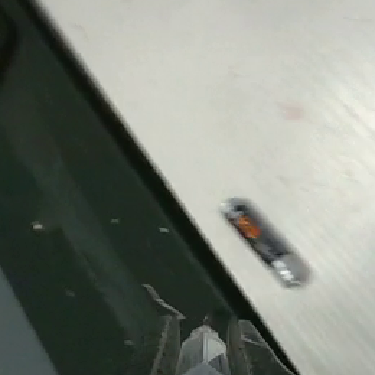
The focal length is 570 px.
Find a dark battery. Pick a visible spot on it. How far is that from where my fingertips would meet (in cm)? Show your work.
Where the fingertips would meet: pixel (202, 330), depth ≈ 14.9 cm
Dark battery: pixel (266, 242), depth ≈ 22.5 cm
Ahead = object depth - fingertip depth = 22.5 - 14.9 = 7.6 cm
Right of the fingertips ≈ 2.4 cm
Down from the fingertips ≈ -2.5 cm
Distance = √(ahead² + right² + down²) = √(7.6² + 2.4² + (-2.5)²) = 8.4 cm
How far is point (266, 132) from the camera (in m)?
0.218
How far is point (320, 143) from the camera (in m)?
0.203
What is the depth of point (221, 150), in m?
0.234
